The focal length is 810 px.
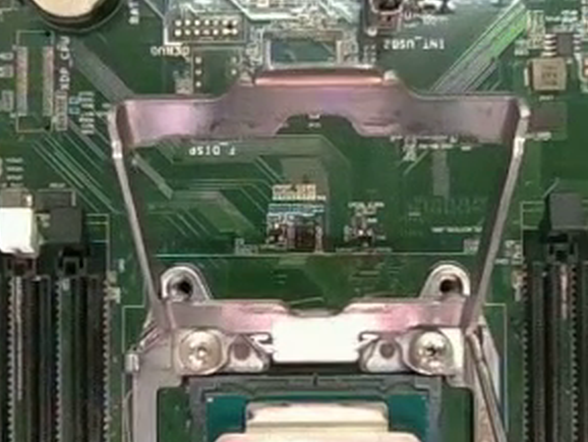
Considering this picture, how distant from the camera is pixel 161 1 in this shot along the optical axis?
0.17 m

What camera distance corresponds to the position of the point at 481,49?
6.69 inches

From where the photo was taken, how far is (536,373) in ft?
0.55

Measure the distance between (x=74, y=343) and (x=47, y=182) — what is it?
34 millimetres

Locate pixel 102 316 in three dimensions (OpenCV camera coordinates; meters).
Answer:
(-0.040, 0.020, 0.167)

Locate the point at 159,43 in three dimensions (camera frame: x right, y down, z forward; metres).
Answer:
(-0.028, -0.037, 0.170)

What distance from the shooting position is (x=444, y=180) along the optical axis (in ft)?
0.56

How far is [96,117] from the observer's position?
0.17 meters

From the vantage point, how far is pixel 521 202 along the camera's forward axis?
0.555 ft

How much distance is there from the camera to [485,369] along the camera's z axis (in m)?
0.17

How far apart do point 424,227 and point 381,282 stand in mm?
14

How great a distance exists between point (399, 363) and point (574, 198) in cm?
4.7

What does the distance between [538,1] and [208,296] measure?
93mm

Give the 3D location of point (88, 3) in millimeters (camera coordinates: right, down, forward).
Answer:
(-42, -45, 164)

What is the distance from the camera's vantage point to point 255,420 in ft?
0.53

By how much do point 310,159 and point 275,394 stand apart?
0.05 meters

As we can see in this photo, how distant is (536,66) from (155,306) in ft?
0.30

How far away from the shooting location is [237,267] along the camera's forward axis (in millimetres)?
169
